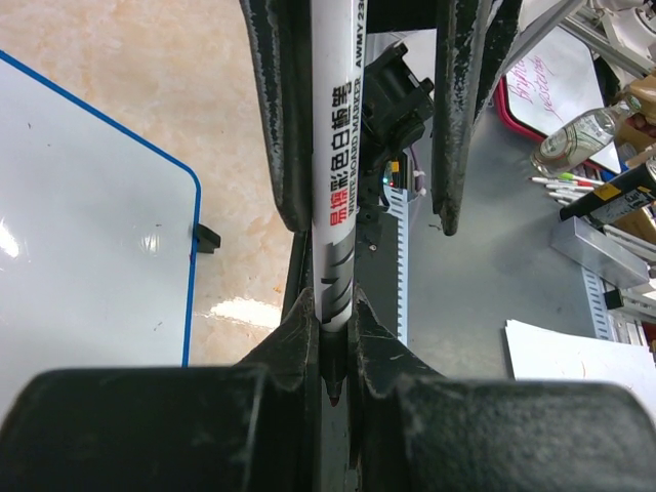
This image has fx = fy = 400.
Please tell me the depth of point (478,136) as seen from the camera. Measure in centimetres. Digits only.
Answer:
67.9
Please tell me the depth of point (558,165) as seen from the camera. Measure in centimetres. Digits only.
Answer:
68.5
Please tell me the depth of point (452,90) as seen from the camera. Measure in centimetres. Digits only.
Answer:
7.7
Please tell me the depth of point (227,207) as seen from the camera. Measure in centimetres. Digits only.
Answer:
42.7
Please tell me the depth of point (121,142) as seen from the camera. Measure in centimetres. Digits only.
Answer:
32.1
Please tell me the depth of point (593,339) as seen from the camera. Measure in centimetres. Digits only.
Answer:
58.9
